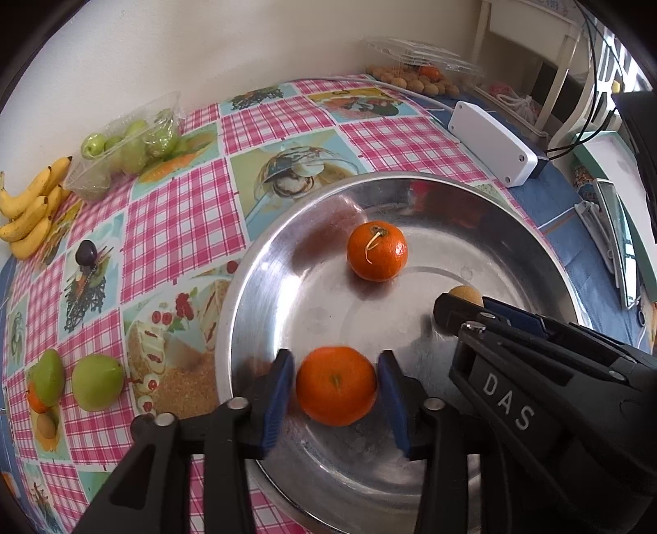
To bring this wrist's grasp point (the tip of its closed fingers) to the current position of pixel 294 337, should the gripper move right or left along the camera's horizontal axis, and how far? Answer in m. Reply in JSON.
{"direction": "left", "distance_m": 0.023}

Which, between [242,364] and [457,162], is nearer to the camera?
[242,364]

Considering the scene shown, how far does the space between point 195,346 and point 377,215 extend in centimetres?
15.3

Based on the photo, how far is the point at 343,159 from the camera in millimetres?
215

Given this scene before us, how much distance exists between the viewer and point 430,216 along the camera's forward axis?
0.572 feet

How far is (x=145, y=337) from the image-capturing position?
147 millimetres

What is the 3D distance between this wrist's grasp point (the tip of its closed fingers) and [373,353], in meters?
0.029

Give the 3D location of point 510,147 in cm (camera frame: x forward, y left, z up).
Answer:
(18.3, -18.4, 14.7)

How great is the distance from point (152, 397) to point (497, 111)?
61.9 cm

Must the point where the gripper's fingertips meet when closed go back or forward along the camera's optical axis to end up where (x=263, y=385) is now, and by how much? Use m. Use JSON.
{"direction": "back", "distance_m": 0.039}

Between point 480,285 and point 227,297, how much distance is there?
0.167 metres

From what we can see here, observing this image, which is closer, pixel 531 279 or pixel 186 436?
pixel 186 436

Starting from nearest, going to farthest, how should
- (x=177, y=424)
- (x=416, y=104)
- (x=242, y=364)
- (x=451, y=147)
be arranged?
(x=177, y=424), (x=242, y=364), (x=451, y=147), (x=416, y=104)

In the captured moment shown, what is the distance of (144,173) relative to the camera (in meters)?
0.222

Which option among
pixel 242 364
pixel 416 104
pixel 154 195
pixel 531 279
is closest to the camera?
pixel 242 364

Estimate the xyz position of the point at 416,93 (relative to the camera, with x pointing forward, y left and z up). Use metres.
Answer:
(0.297, -0.135, 0.314)

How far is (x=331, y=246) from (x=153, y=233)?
165 mm

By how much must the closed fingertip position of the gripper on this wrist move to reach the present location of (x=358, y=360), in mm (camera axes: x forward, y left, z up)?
(-16, -12, 2)

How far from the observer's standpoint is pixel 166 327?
0.493 feet

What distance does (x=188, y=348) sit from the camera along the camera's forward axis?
145 millimetres

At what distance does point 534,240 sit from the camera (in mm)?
142

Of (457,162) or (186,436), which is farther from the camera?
(457,162)

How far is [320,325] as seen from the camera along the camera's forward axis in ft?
0.498

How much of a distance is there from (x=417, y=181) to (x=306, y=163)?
107mm

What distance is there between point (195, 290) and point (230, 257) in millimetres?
36

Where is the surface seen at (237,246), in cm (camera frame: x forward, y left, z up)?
(17.6, 7.1, 3.2)

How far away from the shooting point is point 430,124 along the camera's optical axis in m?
0.252
